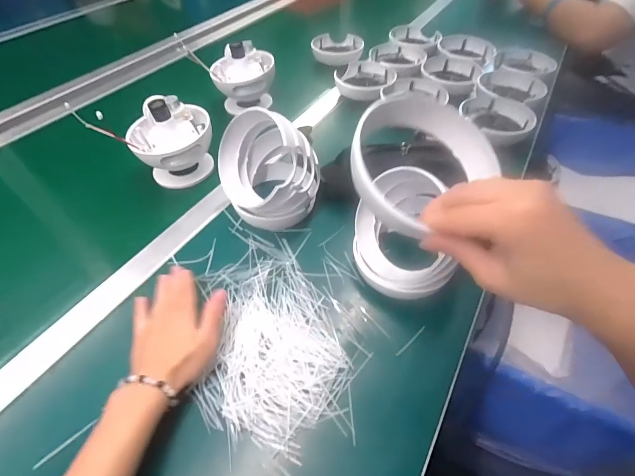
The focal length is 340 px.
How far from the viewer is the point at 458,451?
640 millimetres

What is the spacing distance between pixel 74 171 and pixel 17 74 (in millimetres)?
833

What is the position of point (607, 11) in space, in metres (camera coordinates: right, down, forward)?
(0.676, -0.528, 0.801)

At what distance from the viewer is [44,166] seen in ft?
2.340

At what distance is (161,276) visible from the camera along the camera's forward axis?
1.349 ft

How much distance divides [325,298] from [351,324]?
4.2cm

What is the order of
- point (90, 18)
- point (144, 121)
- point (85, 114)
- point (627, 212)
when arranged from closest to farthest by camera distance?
point (144, 121), point (85, 114), point (627, 212), point (90, 18)

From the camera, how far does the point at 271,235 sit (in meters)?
0.453

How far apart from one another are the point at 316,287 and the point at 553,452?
48.7cm

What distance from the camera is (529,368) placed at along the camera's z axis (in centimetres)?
50.5

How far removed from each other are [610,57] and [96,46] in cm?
180.7

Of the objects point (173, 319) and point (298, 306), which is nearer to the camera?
point (173, 319)

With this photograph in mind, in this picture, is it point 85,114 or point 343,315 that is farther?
point 85,114

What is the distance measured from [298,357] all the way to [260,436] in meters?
0.075

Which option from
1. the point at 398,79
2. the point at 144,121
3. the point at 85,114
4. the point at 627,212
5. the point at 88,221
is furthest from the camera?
the point at 627,212

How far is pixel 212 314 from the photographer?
0.338 metres

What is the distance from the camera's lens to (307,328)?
0.365m

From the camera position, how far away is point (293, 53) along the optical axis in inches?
48.52

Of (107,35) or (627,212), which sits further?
(107,35)

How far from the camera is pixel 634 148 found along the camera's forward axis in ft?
2.867

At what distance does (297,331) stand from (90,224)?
0.733 meters

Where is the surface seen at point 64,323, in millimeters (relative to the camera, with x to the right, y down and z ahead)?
(-275, 93, 374)

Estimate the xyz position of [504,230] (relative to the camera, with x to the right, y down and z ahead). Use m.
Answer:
(0.101, -0.004, 0.186)
